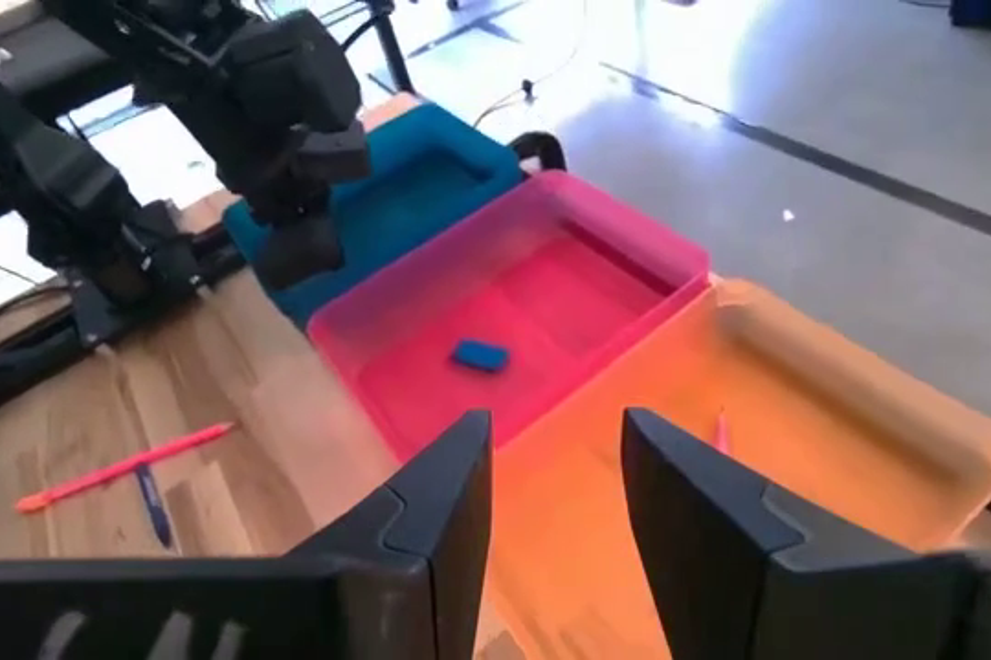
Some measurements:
If the gripper moves 500mm in the direction it points, is it still short of the orange bin seen at [845, 429], or not?
Answer:
No.
What's the left-right separation from the fingertips to the orange bin seen at [845, 429]? Measure in mm.
Answer:
Seen from the wrist camera, the orange bin seen at [845, 429] is offset from the fingertips by 208mm right.
